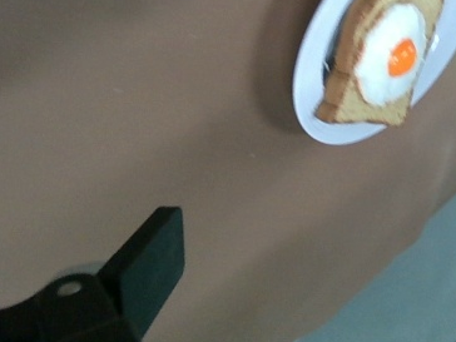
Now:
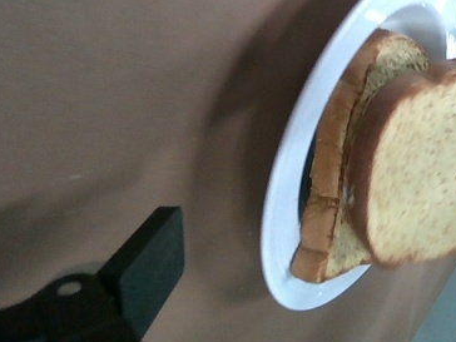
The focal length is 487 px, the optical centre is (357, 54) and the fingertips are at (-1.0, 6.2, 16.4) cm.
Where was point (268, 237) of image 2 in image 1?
[298, 88]
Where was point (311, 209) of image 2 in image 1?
[330, 78]
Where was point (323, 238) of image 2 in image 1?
[336, 96]
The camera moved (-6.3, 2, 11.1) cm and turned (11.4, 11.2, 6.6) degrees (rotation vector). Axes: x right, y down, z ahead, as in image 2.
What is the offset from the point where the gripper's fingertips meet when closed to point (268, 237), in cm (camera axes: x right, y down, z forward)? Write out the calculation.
In image 1: (298, 88)
Lens distortion: small
Without the rotation = (298, 88) rotated by (-11.4, -11.2, -6.6) degrees = (204, 205)
Disparity in x = 204 - 268 = -64 px
Pixels from centre = 204 - 357 = -153 px
Depth = (focal length · move right - pixels from centre · move ahead) / disparity = (487 · (-6.3) - (-153) · 11.1) / (-64) = (-3068.1 - (-1698.3)) / (-64) = -1369.8 / (-64) = 21.4 cm
Right of the camera = (x - centre x) · depth / focal length = (268 - 357) · 21.4 / 487 = -3.9 cm
Down from the camera = (y - centre y) · depth / focal length = (237 - 54) · 21.4 / 487 = 8.0 cm
Offset = (right, down, depth) - fingertips = (-3.9, 8.0, 21.4) - (-1.0, 6.2, 16.4) = (-2.9, 1.8, 5.0) cm
Is that point where the fingertips would close? no
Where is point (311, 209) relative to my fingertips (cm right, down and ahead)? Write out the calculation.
In image 1: (330, 78)
Lens distortion: small
Without the rotation = (330, 78) rotated by (-11.4, -11.2, -6.6) degrees = (239, 189)
Disparity in x = 239 - 311 = -72 px
Pixels from centre = 239 - 357 = -118 px
Depth = (focal length · move right - pixels from centre · move ahead) / disparity = (487 · (-6.3) - (-118) · 11.1) / (-72) = (-3068.1 - (-1309.8)) / (-72) = -1758.3 / (-72) = 24.4 cm
Right of the camera = (x - centre x) · depth / focal length = (311 - 357) · 24.4 / 487 = -2.3 cm
Down from the camera = (y - centre y) · depth / focal length = (209 - 54) · 24.4 / 487 = 7.8 cm
Offset = (right, down, depth) - fingertips = (-2.3, 7.8, 24.4) - (-1.0, 6.2, 16.4) = (-1.3, 1.6, 8.0) cm
Is that point where the fingertips would close? no
